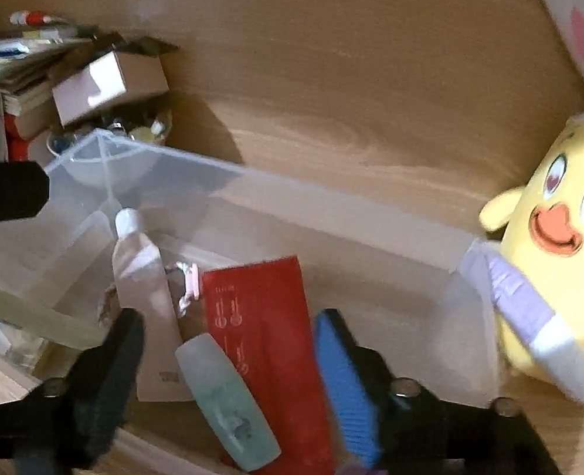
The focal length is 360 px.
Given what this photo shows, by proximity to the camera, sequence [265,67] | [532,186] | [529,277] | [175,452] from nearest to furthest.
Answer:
1. [175,452]
2. [529,277]
3. [532,186]
4. [265,67]

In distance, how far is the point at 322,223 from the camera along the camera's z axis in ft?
0.707

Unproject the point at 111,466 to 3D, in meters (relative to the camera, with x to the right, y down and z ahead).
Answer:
(-0.084, 0.116, 0.138)

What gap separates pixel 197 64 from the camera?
0.906 ft

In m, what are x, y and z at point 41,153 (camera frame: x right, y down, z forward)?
(-0.214, -0.073, 0.253)

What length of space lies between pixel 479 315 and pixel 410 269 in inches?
2.61

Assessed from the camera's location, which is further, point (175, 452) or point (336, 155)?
point (336, 155)

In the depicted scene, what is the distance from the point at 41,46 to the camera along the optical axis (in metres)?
0.192

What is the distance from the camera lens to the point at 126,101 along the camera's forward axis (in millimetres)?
250

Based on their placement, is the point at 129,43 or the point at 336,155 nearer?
the point at 129,43

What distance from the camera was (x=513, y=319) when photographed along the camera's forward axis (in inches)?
6.69

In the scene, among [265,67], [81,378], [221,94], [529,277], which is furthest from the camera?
[221,94]

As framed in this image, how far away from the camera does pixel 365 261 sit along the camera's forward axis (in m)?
0.228

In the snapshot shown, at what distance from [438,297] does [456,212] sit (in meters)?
0.111

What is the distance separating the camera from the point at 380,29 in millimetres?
229

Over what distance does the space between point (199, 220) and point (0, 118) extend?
0.195 metres

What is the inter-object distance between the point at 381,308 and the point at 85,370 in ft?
0.670

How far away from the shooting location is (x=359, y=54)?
0.806 feet

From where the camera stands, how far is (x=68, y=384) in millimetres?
68

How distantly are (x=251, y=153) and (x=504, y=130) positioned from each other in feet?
0.733

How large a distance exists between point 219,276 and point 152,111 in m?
0.167

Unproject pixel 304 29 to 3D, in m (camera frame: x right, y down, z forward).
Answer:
(0.015, -0.155, 0.242)
